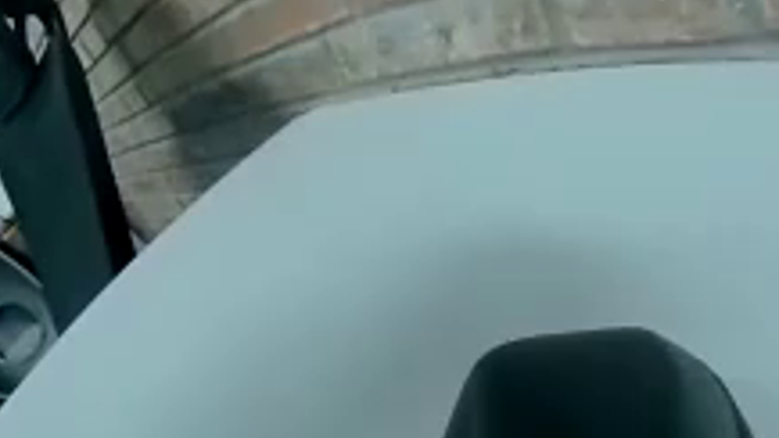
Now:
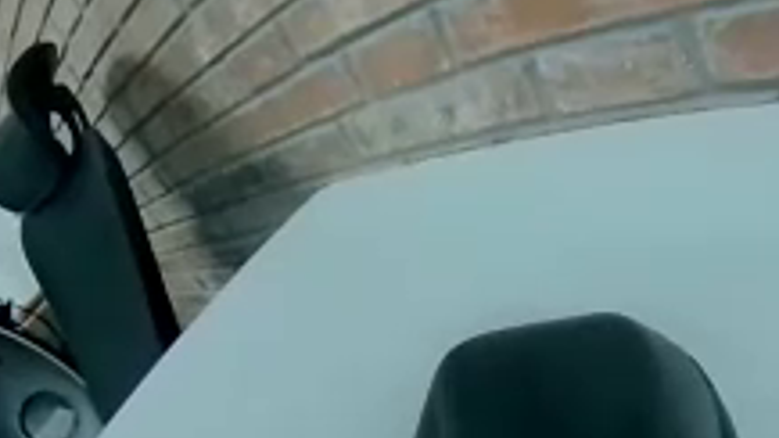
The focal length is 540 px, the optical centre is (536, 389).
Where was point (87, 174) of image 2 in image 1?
[49, 85]
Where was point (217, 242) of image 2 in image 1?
[197, 164]
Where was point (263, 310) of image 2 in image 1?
[226, 242]
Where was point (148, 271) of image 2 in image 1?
[105, 192]
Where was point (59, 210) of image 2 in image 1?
[24, 120]
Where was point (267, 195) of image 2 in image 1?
[247, 117]
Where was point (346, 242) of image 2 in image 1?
[313, 176]
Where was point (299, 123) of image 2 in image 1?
[282, 38]
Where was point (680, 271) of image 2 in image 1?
[700, 258]
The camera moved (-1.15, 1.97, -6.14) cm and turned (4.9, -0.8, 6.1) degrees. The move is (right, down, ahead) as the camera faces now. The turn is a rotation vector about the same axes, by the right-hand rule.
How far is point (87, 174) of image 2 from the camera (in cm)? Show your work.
Match in image 1: (49, 85)
Lens distortion: too large to triangulate
Depth by eye ≈ 50.4 cm
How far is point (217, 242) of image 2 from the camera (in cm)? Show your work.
Match in image 1: (197, 164)
Lens distortion: too large to triangulate
Depth by eye ≈ 88.6 cm
